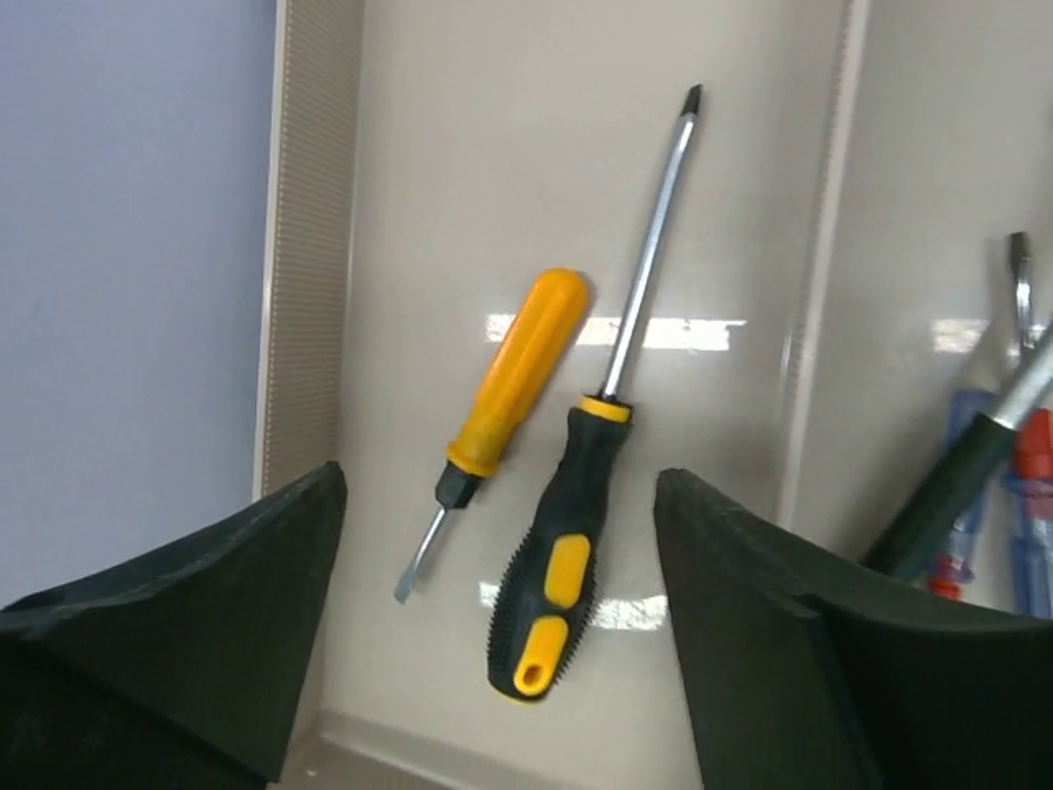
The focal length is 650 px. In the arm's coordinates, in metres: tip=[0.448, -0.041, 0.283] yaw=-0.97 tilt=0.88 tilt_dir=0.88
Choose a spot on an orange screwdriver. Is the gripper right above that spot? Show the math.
Orange screwdriver: at (535, 341)
Going straight down, the gripper lands at: (568, 454)
Offset right in the image ≈ -0.012 m
Offset up in the image ≈ 0.036 m
Image right, in the arm's axes = (cos(yaw), sin(yaw)) = (cos(-0.97), sin(-0.97)) = (0.565, -0.825)
Image up, in the arm's axes = (-sin(yaw), cos(yaw)) = (0.825, 0.565)
Move = offset right × image right + offset up × image up = -0.012 × (0.565, -0.825) + 0.036 × (0.825, 0.565) = (0.023, 0.030) m
Target = tip + move = (0.448, -0.041) + (0.023, 0.030) = (0.471, -0.011) m
Distance to move = √(0.023² + 0.030²) = 0.038 m
Lined up (within 0.02 m)? 0.038 ≥ 0.02, so no
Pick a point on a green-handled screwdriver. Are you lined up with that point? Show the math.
Green-handled screwdriver: at (543, 608)
Going straight down, the gripper lands at: (568, 454)
Offset right in the image ≈ -0.006 m
Offset up in the image ≈ -0.047 m
Image right, in the arm's axes = (cos(yaw), sin(yaw)) = (cos(-0.97), sin(-0.97)) = (0.565, -0.825)
Image up, in the arm's axes = (-sin(yaw), cos(yaw)) = (0.825, 0.565)
Move = offset right × image right + offset up × image up = -0.006 × (0.565, -0.825) + (-0.047) × (0.825, 0.565) = (-0.042, -0.022) m
Target = tip + move = (0.448, -0.041) + (-0.042, -0.022) = (0.406, -0.063) m
Distance to move = √((-0.042)² + (-0.022)²) = 0.047 m
Lined up (within 0.02 m)? 0.047 ≥ 0.02, so no
